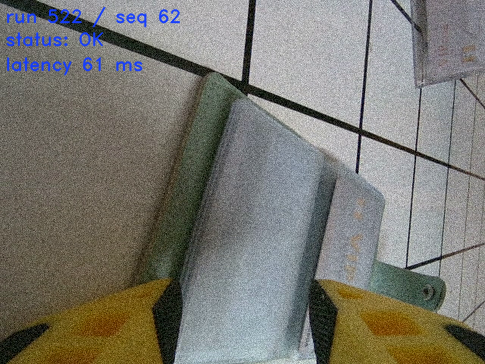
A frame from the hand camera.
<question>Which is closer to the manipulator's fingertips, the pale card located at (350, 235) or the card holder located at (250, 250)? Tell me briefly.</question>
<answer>The card holder.</answer>
